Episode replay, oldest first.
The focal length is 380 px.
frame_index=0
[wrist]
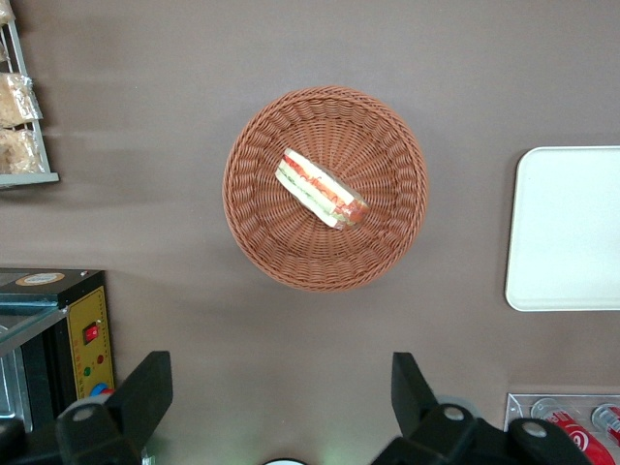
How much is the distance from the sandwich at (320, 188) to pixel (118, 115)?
Approx. 341 millimetres.

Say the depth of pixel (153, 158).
Approx. 585 millimetres.

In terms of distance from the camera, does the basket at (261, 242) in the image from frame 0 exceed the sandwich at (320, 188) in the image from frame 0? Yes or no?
Yes.

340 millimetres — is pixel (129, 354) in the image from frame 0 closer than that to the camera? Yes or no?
No.

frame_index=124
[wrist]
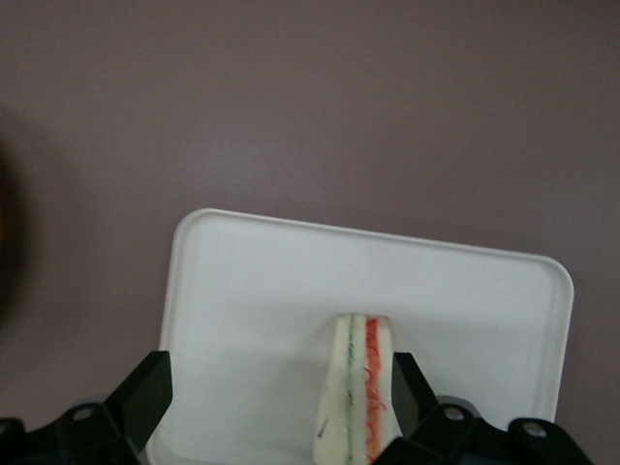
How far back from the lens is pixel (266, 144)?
Approx. 366 millimetres.

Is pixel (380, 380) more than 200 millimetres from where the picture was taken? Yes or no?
Yes.

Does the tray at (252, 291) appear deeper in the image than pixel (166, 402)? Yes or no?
Yes.

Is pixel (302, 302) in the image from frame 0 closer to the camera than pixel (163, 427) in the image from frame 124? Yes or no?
No.

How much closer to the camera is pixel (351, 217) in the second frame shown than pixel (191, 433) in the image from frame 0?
321 millimetres.

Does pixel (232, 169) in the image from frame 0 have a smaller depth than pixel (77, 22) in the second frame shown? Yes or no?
No.

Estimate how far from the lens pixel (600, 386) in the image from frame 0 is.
Approx. 655 millimetres.

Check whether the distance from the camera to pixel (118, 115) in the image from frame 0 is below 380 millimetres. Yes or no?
No.

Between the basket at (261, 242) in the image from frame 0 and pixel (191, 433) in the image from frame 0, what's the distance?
Approx. 395 millimetres.

